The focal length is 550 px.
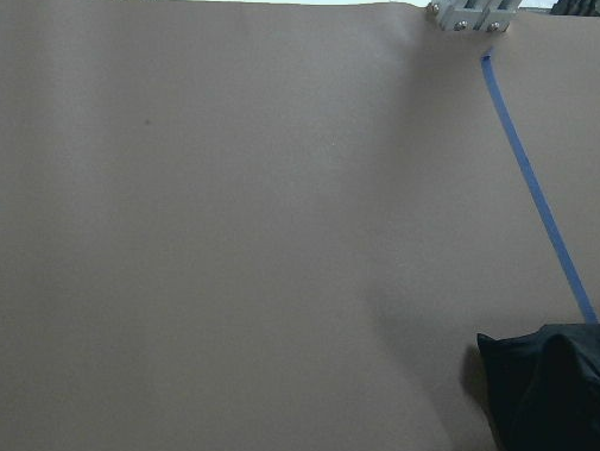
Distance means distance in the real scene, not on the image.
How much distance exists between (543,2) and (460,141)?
375mm

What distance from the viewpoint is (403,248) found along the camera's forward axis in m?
0.368

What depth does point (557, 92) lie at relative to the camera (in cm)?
47.2

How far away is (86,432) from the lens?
0.914ft

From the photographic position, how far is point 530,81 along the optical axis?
47.0 centimetres

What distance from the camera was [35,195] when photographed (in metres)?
0.332

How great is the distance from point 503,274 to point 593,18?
314 millimetres

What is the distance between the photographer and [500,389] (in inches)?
12.80

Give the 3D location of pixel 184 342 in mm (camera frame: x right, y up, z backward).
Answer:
(-65, -65, -310)

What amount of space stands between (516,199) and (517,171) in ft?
0.084

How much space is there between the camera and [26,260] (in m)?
0.313

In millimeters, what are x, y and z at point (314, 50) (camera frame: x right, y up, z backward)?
(11, 137, -435)

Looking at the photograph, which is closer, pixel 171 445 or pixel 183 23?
pixel 171 445

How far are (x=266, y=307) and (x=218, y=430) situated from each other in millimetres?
74

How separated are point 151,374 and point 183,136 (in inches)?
6.27

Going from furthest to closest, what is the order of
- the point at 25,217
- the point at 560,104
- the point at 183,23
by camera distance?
the point at 560,104 → the point at 183,23 → the point at 25,217

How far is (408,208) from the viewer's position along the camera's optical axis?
1.259 ft

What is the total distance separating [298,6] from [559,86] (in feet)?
0.761

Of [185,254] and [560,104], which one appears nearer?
[185,254]

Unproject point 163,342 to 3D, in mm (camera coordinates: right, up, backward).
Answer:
(-76, -65, -307)

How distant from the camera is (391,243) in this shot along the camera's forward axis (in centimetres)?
36.8

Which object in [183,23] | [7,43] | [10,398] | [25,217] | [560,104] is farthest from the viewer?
[560,104]

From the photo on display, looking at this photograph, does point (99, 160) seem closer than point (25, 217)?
No
